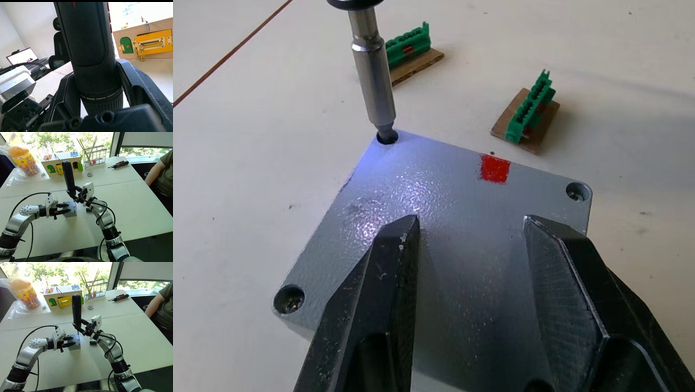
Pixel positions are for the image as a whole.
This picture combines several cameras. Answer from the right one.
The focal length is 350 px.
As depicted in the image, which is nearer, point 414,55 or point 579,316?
point 579,316

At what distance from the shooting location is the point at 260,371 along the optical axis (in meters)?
0.133

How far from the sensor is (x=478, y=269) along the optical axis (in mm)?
99

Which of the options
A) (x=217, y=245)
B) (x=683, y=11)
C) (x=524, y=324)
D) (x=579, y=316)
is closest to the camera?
(x=579, y=316)

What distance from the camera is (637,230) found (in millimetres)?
170

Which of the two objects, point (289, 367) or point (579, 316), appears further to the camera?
point (289, 367)

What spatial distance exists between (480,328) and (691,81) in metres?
0.244

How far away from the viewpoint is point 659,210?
0.177m

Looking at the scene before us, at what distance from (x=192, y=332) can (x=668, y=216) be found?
0.222 metres

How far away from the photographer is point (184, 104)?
0.691 ft

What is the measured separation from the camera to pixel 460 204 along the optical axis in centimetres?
11.1

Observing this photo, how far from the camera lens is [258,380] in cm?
13.1

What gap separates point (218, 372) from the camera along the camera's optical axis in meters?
0.132

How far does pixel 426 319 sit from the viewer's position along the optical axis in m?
0.091

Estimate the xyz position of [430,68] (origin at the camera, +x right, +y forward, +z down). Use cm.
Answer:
(-0.3, 23.3, -8.4)

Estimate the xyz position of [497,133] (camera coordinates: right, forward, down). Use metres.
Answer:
(0.036, 0.199, -0.035)

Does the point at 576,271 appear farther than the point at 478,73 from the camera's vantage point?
No

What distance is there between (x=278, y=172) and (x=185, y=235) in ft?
0.167

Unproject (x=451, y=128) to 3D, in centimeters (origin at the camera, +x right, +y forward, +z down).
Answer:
(1.0, 20.5, -3.9)

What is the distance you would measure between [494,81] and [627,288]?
186 millimetres

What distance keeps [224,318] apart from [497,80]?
0.198 metres

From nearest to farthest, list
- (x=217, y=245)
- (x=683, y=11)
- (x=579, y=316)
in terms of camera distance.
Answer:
(x=579, y=316) < (x=217, y=245) < (x=683, y=11)
